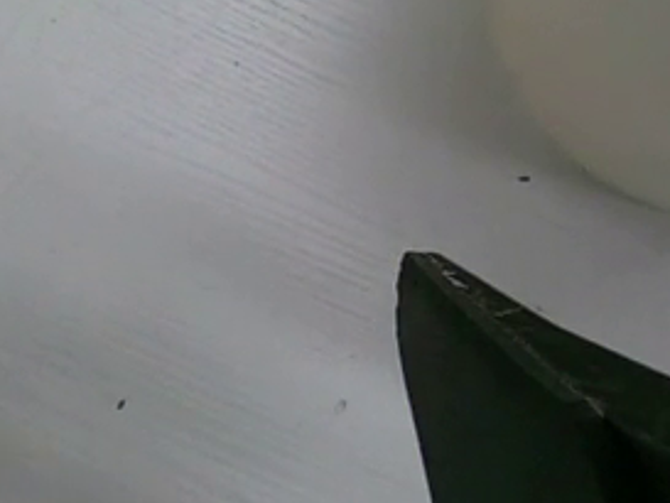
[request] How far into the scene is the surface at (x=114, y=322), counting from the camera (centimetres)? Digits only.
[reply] 32.3
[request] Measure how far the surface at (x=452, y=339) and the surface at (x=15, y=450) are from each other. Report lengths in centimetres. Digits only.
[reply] 23.4
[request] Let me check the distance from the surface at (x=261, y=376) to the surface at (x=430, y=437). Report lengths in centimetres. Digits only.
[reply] 20.0
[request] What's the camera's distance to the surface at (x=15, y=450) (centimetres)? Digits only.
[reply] 31.9
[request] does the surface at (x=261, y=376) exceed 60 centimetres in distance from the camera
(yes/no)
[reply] No
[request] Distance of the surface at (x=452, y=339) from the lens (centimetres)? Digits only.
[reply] 12.7
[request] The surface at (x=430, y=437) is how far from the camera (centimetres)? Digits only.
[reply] 13.6
